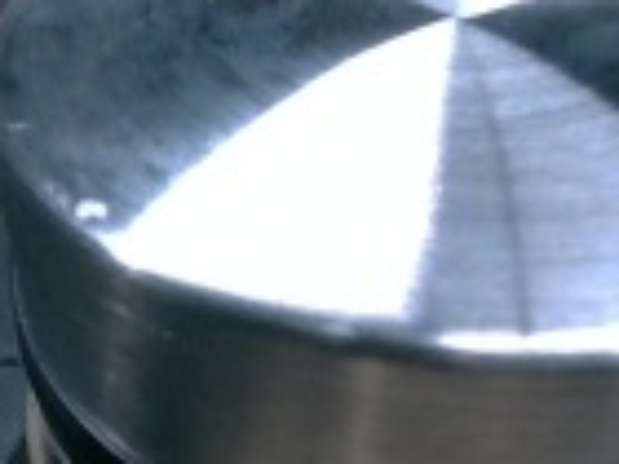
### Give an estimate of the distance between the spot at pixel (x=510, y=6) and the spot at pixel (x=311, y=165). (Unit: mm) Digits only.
20

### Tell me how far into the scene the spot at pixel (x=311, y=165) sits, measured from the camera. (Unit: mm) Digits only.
52

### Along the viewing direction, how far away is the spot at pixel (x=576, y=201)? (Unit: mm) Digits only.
50

